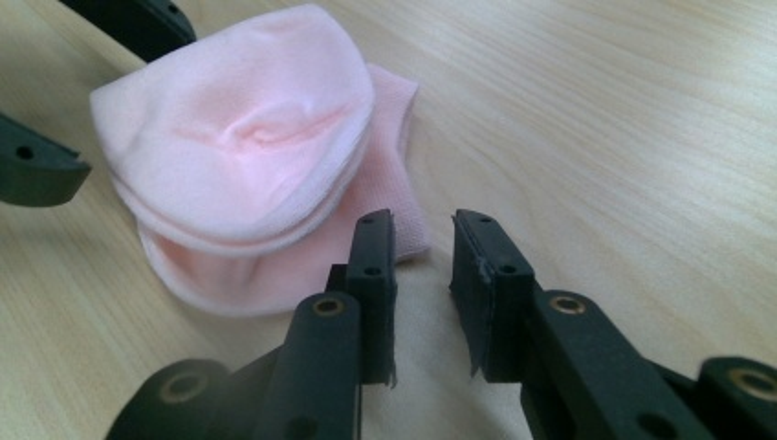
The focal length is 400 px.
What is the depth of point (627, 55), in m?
0.169
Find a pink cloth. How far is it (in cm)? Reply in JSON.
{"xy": [251, 131], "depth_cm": 12.2}
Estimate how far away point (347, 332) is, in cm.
6.2
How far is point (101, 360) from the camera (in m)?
0.101
